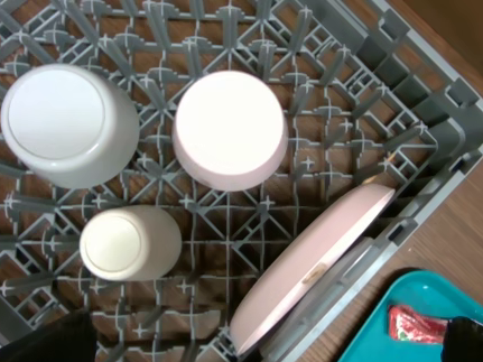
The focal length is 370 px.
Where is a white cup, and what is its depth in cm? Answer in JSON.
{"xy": [70, 115], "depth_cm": 31.4}
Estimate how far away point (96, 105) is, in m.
0.317
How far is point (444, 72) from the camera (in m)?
0.352
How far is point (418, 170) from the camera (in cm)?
41.9
